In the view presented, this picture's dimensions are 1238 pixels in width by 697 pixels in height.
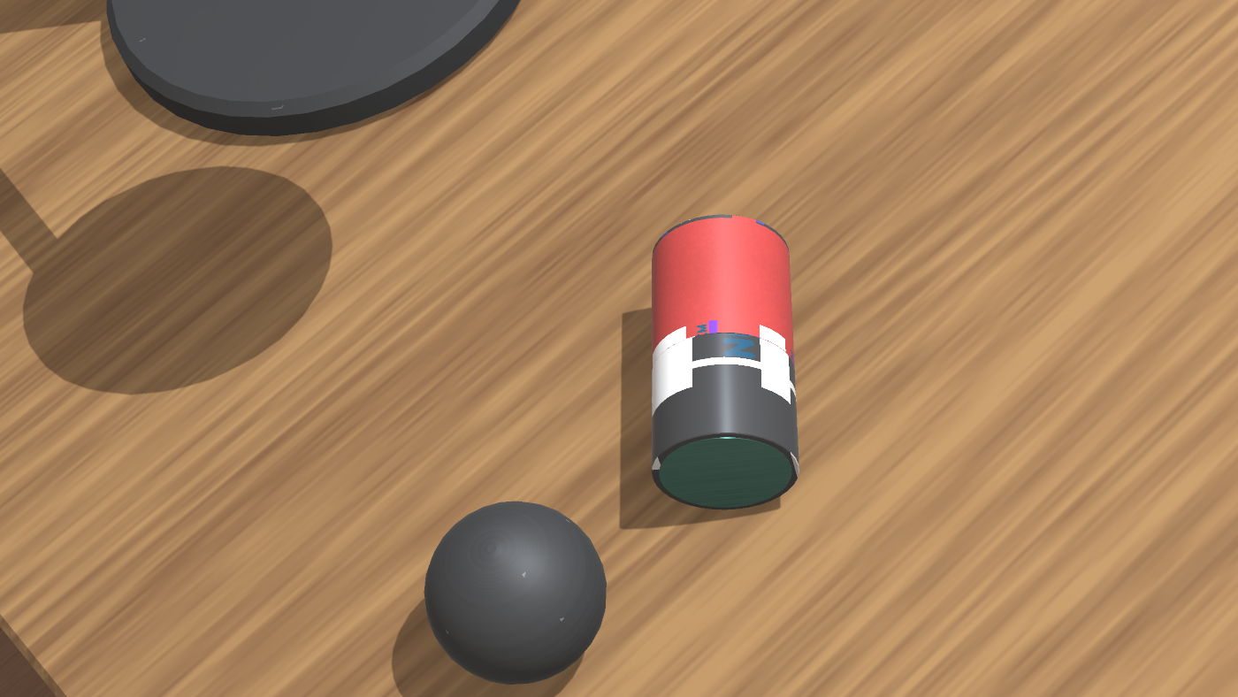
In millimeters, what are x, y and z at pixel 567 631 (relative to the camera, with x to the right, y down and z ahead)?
(-11, 60, 437)

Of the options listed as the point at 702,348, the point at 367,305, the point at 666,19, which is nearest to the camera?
the point at 702,348

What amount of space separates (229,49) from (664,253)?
6.42 inches

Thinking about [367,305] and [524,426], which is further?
[367,305]

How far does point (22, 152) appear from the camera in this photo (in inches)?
23.33

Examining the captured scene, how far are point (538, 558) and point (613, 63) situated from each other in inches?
6.97

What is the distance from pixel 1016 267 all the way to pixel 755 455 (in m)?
0.088

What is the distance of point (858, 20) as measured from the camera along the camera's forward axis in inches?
21.74

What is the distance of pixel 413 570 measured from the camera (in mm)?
485

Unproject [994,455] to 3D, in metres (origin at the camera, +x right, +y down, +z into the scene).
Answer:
(0.085, 0.024, 0.469)

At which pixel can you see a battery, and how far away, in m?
(722, 364), 0.458 m

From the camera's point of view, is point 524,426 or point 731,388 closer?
point 731,388

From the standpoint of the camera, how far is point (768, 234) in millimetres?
484

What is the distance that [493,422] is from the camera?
0.504 m

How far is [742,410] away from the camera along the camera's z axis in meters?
0.452

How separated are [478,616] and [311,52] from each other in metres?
0.202

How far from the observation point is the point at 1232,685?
42.6 cm

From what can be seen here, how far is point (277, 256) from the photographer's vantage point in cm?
54.9
